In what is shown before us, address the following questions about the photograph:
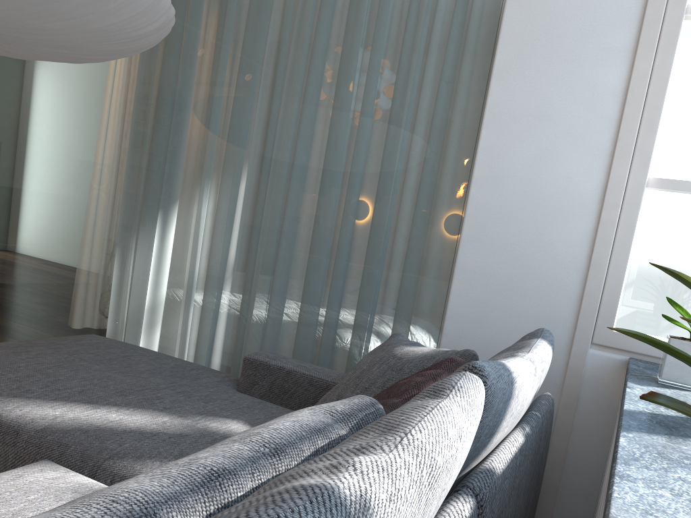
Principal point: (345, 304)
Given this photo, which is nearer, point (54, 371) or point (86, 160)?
point (54, 371)

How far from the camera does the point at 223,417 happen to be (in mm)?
1798

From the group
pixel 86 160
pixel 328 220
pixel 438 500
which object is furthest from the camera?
pixel 86 160

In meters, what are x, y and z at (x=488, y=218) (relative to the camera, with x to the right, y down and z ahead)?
(0.51, -0.30, 2.12)

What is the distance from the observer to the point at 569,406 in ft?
6.59

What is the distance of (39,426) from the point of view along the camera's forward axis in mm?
1563

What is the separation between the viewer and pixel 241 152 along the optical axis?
2578 millimetres

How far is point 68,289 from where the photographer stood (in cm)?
309

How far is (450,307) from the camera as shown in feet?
7.20

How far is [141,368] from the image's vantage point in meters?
2.17

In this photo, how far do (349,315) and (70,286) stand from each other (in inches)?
63.2

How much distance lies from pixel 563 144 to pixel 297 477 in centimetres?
178

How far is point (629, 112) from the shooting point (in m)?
1.90

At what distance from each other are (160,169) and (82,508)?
252 cm

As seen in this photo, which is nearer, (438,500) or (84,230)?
(438,500)

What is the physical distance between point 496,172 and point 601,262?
47 cm

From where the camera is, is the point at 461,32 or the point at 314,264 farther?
the point at 314,264

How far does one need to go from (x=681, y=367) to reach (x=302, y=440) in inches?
46.8

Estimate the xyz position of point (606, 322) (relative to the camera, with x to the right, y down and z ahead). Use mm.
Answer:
(855, 62, 1955)

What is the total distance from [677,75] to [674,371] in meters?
28.2

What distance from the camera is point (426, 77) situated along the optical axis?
220cm

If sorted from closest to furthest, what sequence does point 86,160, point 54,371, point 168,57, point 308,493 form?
point 308,493
point 54,371
point 168,57
point 86,160

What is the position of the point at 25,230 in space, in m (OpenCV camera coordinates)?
(-1.73, -0.40, 3.22)
